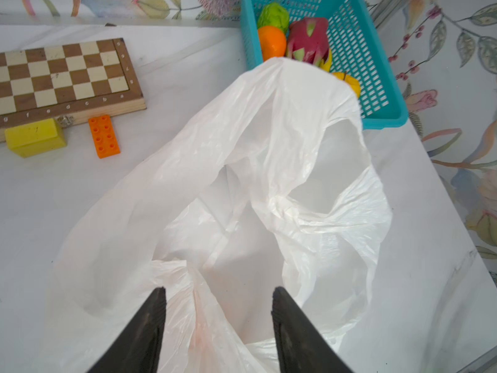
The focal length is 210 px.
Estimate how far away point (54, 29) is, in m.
0.380
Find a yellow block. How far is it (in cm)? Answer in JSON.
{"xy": [34, 138], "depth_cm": 28.9}
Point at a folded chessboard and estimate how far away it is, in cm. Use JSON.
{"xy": [43, 87], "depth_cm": 31.2}
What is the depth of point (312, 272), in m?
0.231
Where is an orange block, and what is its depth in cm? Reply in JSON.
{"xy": [104, 137], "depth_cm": 33.0}
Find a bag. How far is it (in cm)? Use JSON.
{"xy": [263, 145], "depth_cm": 18.0}
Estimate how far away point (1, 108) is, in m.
0.290
